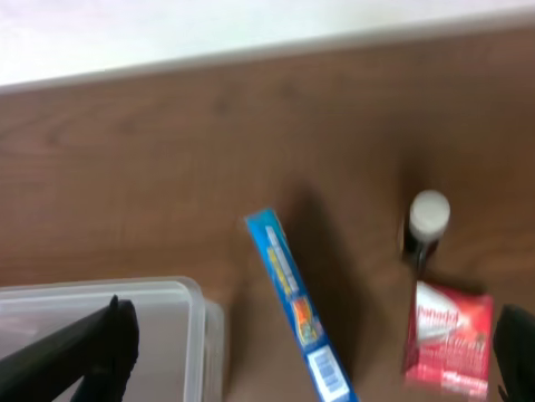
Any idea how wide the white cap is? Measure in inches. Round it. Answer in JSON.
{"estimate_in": 1}
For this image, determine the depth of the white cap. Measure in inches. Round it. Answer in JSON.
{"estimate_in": 11}
